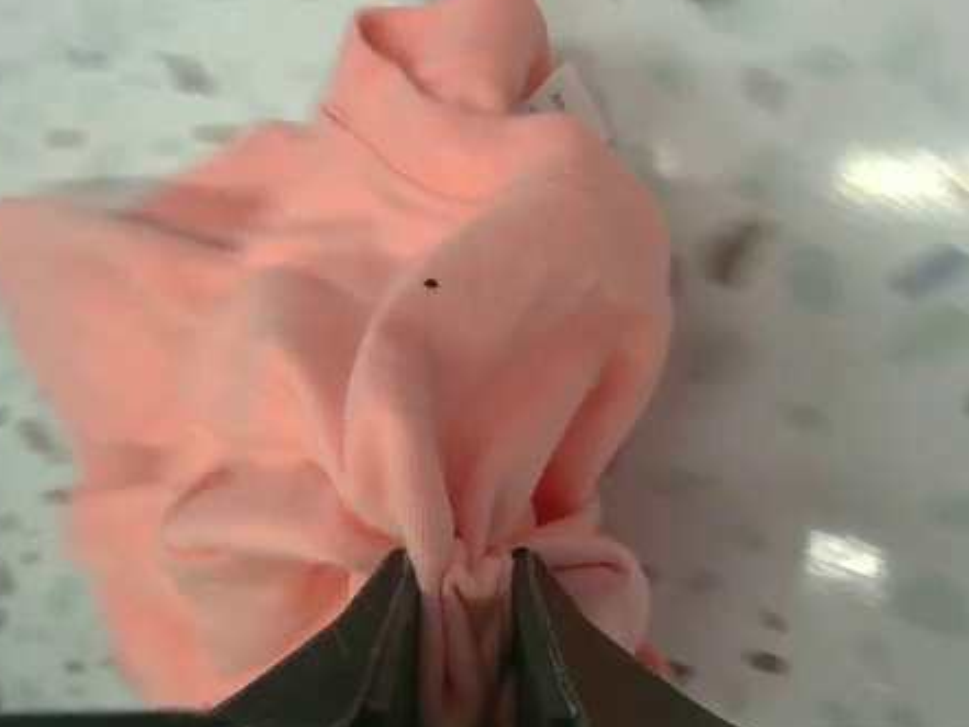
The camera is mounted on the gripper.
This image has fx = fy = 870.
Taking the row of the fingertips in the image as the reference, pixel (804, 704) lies below it.
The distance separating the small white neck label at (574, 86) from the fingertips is 15.1 centimetres.
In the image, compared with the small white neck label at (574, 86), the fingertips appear lower.
